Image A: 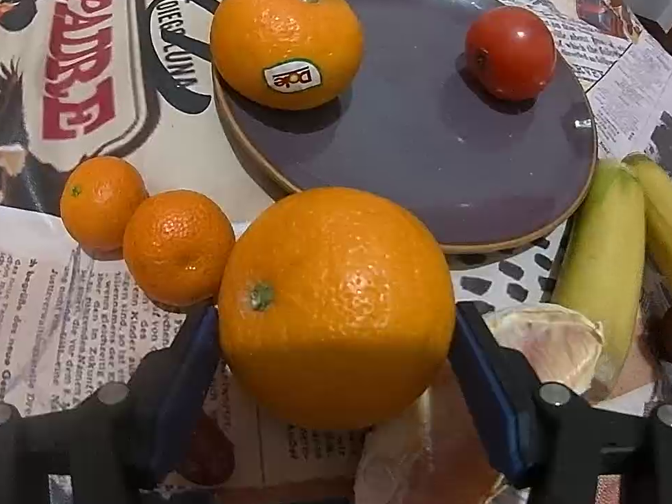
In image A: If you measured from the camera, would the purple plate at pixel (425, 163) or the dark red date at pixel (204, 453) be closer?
The dark red date
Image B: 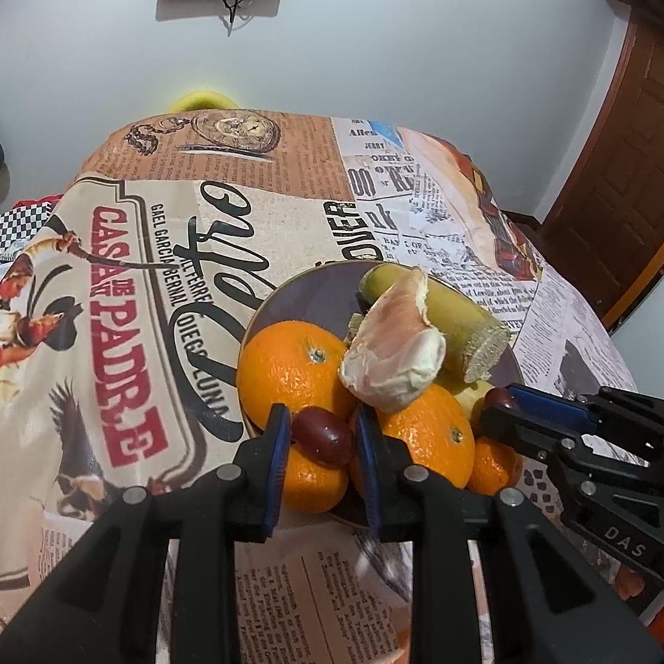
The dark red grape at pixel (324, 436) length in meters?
0.029 meters
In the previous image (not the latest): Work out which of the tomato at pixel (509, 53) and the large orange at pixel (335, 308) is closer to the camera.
The large orange
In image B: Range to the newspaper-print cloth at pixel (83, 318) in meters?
0.169 meters
